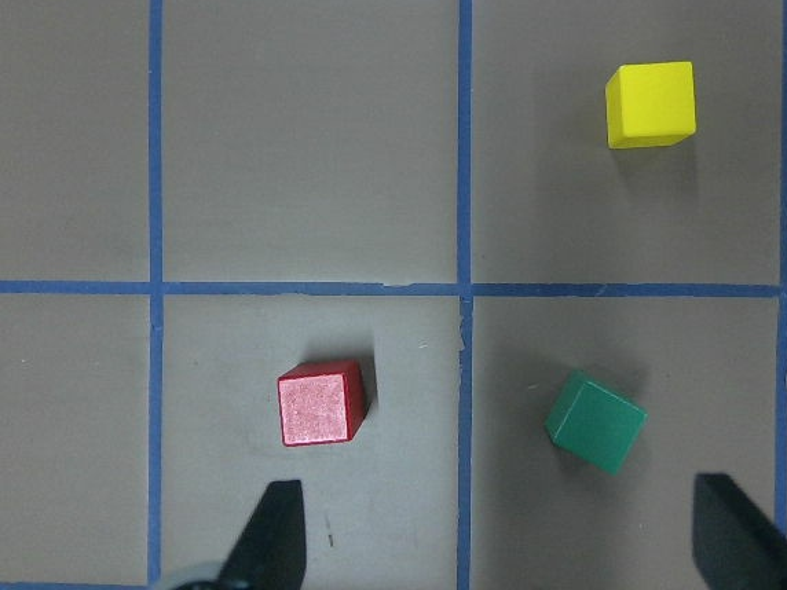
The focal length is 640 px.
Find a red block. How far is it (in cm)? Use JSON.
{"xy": [322, 400], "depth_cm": 43.8}
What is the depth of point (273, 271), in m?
0.494
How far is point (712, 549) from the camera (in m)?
0.134
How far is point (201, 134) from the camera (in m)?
0.495
